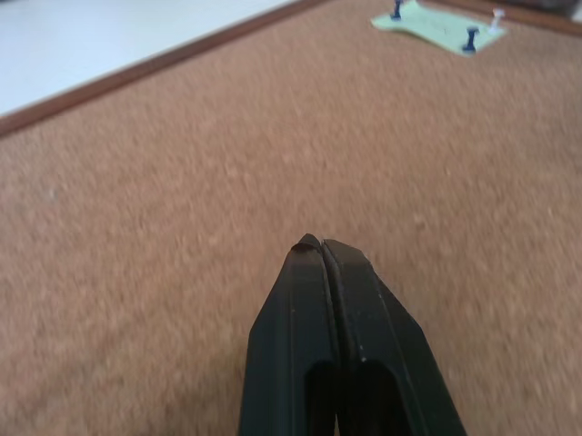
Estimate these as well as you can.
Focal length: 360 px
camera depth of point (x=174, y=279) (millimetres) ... 122
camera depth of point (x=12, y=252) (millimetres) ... 133
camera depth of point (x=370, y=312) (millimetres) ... 66
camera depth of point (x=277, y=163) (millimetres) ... 158
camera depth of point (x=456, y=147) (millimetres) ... 160
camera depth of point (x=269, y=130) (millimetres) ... 175
